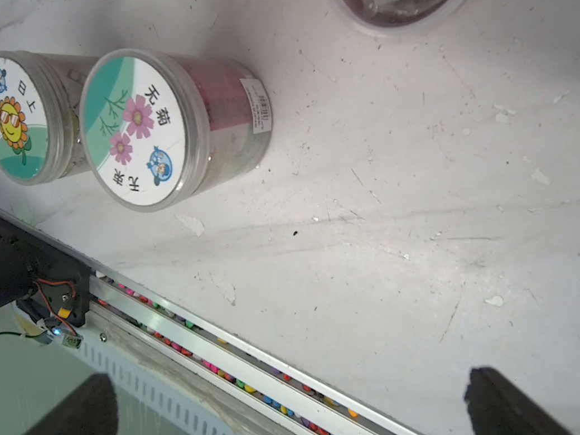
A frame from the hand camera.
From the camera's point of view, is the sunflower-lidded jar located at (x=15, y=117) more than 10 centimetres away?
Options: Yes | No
Yes
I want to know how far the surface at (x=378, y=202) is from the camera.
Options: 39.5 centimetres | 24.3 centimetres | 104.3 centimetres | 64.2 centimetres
24.3 centimetres
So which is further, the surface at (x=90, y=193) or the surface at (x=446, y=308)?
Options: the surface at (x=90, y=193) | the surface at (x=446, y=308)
the surface at (x=90, y=193)
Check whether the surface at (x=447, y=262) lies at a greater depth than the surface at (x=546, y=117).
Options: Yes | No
Yes
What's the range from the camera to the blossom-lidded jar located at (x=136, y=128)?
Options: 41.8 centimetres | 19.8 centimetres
19.8 centimetres
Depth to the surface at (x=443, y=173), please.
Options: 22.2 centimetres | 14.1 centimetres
22.2 centimetres
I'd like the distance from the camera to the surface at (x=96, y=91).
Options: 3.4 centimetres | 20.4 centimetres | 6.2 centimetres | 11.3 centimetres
20.4 centimetres
